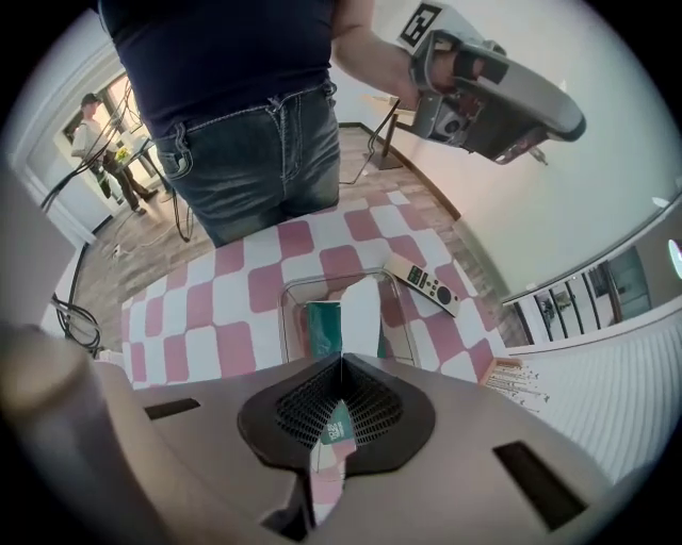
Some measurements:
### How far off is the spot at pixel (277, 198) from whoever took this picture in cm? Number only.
26.2

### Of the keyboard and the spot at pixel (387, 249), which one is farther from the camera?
Not visible.

